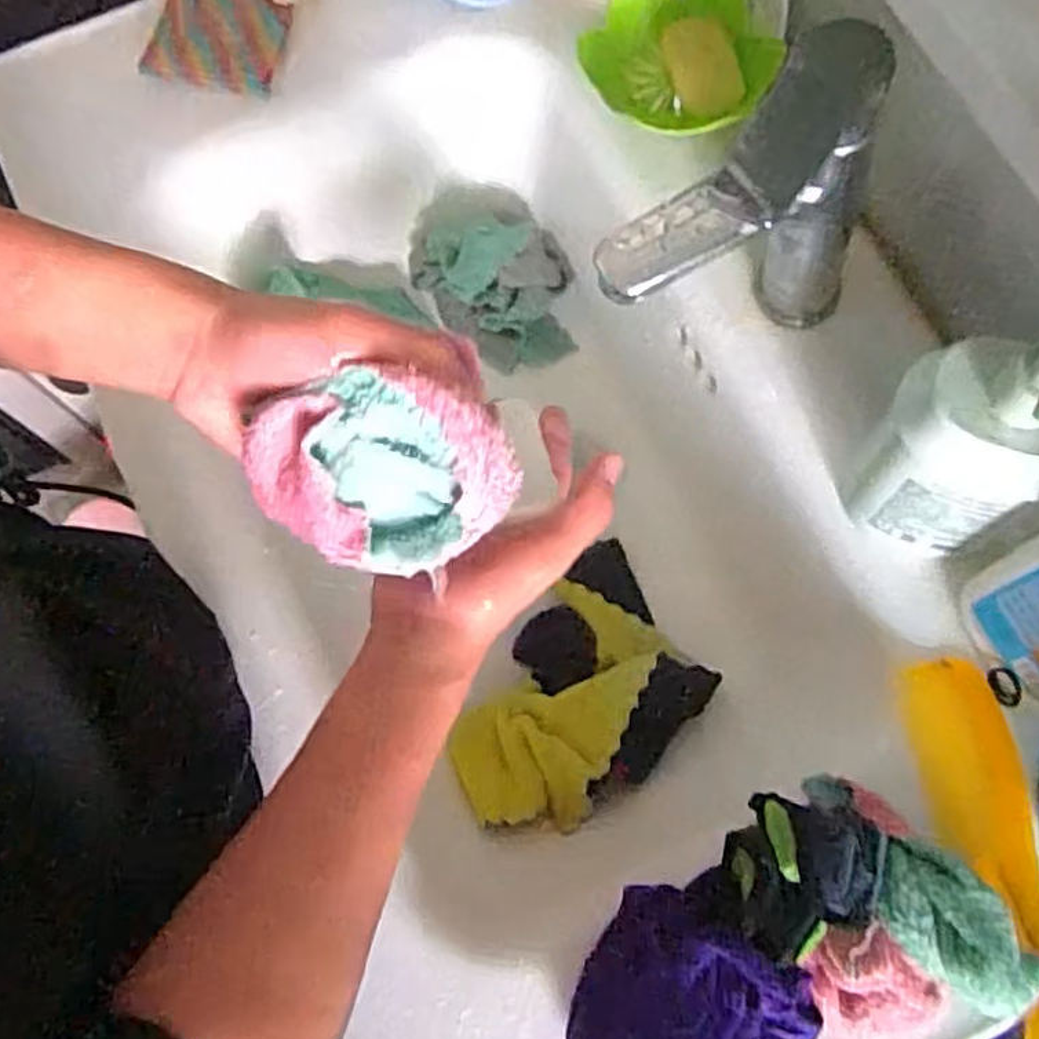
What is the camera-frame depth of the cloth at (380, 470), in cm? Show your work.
Edge pixels: (244, 470), (522, 470)
True size parallel to the image plane ≈ 11.1 cm
Apparent size = 522 − 244 = 278 px
Focal length ≈ 880 px
Distance from the camera = focal length × true size ÷ apparent size = 880 × 11.1 ÷ 278 = 35.1 cm
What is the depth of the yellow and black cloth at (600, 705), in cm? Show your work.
Edge pixels: (651, 611), (475, 820)
True size parallel to the image plane ≈ 17.4 cm
Apparent size = √((651 − 475)² + (820 − 611)²) = 273 px
Distance from the camera = focal length × true size ÷ apparent size = 880 × 17.4 ÷ 273 = 56.1 cm
